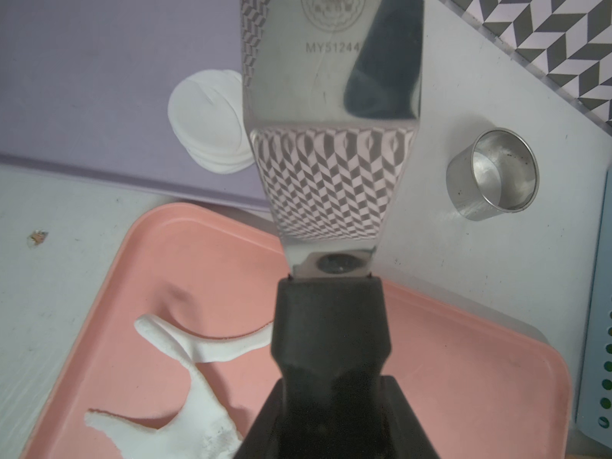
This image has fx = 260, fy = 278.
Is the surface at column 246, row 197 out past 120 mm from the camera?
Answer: yes
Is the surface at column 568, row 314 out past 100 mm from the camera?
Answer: yes
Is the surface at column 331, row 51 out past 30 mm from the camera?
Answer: yes
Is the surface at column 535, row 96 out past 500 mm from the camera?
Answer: no
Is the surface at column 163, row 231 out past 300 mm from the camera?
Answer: no
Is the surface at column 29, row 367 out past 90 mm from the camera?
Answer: yes
